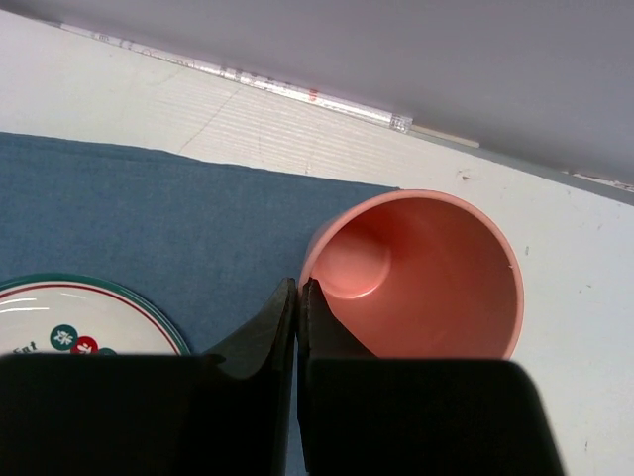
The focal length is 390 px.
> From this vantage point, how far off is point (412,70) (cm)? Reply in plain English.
From where the picture was taken, point (412,70) is about 27.1 centimeters away.
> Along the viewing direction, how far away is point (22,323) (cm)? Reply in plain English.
From the viewpoint of this photo, point (22,323) is 26.6 centimeters away.
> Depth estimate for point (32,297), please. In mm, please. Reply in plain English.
Point (32,297) lies at roughly 266 millimeters from the camera.
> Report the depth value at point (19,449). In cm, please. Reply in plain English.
Point (19,449) has a depth from the camera of 2.9 centimeters.
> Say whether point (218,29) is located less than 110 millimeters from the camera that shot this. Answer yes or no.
no
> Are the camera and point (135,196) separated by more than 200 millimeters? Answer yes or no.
yes
